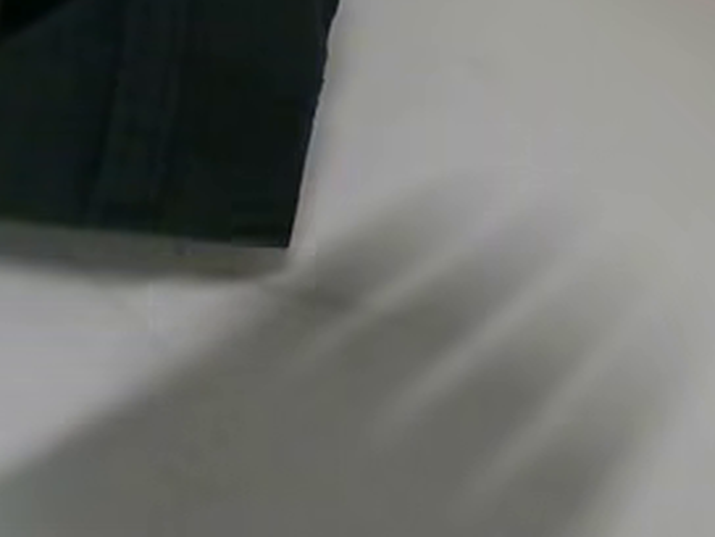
<question>What's the z-distance of the surface at (566, 243) from the camera (metres)? Tell me briefly.</question>
<answer>0.312 metres from the camera.</answer>
<question>depth of the surface at (419, 467)
Report lengths in metres. Tell me briefly.</question>
<answer>Looks like 0.226 metres.</answer>
<question>Quick one: depth of the surface at (374, 61) (metres)? Tell me briefly.</question>
<answer>About 0.343 metres.</answer>
<question>Range to the surface at (46, 325) (metres)? Tell me briefly.</question>
<answer>Roughly 0.213 metres.</answer>
<question>Measure how far the surface at (419, 467) and the surface at (374, 61) are from each other. Report lengths in metres. Tell me briefly.</question>
<answer>Around 0.162 metres.</answer>
<question>Say the depth of the surface at (164, 498). Report lengths in metres. Answer in a sentence.</question>
<answer>Its depth is about 0.196 metres.</answer>
<question>The surface at (708, 335) further away than the surface at (697, 196)? Write 1 for yes and 0 for no.</question>
<answer>0</answer>
